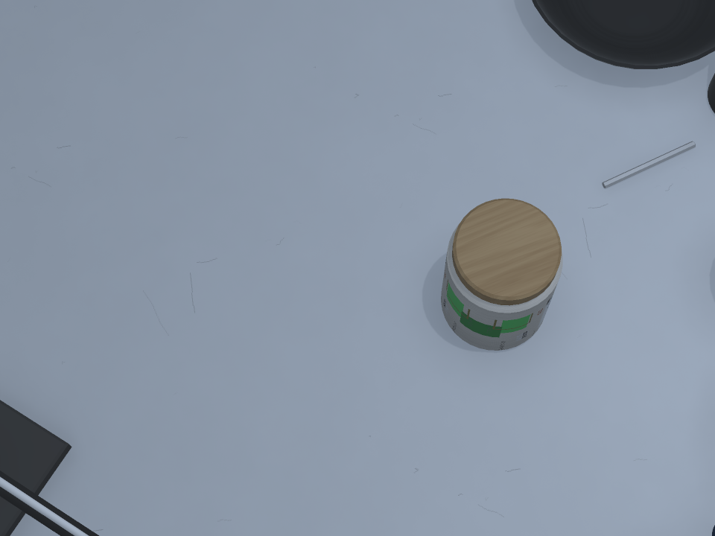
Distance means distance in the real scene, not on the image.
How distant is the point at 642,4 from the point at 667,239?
0.199m

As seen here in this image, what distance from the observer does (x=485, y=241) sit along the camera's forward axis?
942 millimetres

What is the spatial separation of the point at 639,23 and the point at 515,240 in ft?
0.916

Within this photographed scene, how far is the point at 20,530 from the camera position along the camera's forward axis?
1.002 metres

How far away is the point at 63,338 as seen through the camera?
1.048m

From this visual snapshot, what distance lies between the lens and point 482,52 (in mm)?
1121

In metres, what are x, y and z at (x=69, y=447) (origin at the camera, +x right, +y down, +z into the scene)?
(-0.207, 0.129, 1.014)

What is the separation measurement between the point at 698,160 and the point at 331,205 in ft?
0.934

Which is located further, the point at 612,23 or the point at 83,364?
the point at 612,23

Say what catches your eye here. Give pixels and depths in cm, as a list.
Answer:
- jar [500, 274]: 93.5 cm

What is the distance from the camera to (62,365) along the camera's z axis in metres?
1.041

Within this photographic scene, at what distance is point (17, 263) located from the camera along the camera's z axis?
106.7 cm

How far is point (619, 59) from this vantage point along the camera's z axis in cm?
109.1

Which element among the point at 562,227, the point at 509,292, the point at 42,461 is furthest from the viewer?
the point at 562,227

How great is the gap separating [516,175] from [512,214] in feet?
0.470

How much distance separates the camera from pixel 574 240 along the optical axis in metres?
1.068

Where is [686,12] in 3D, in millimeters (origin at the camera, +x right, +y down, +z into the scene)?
(262, -204, 1125)

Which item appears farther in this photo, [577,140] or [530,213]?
[577,140]
